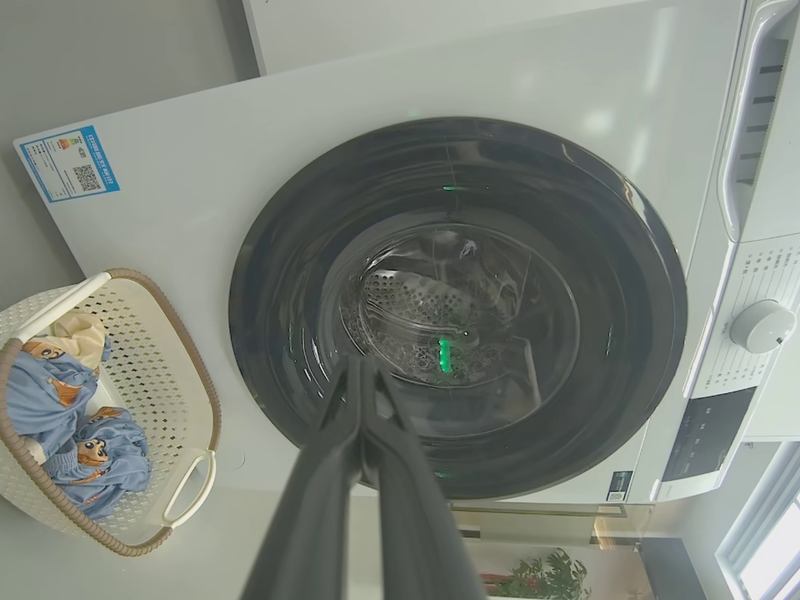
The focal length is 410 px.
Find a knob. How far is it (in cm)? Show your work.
Location: (761, 325)
Edges: (743, 348), (778, 303)
Size in pixels = √((778 − 743)² + (348 − 303)²) = 57 px
Actual size ≈ 5.2 cm
Distance from the camera = focal length × actual size / size in pixels = 410 × 5.2 / 57 = 37.4 cm
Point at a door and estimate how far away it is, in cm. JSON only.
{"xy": [459, 308], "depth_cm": 50.6}
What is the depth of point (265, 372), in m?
0.516
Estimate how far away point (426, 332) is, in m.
0.534
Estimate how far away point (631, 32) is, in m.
0.304
